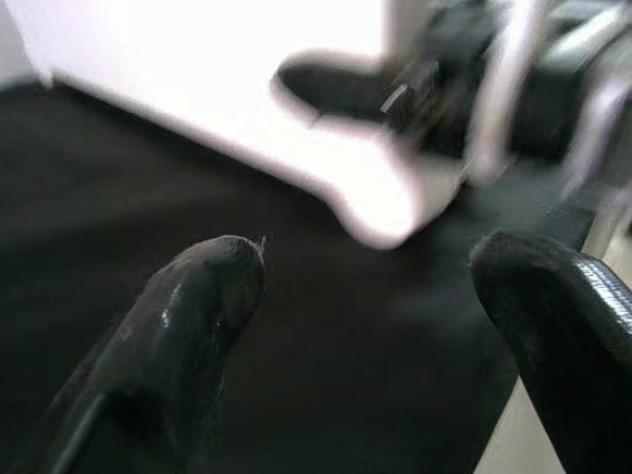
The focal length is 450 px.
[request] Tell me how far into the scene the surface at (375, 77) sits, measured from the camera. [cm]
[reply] 17.1 cm
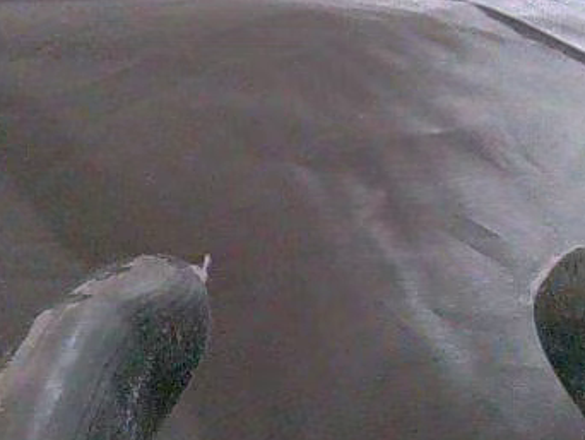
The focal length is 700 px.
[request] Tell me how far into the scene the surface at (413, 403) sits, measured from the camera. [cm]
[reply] 17.0 cm
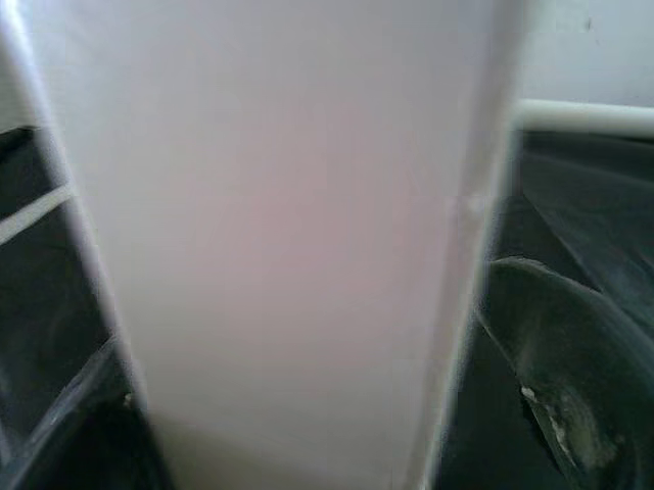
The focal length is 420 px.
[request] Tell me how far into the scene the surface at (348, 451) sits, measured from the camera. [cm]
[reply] 6.2 cm
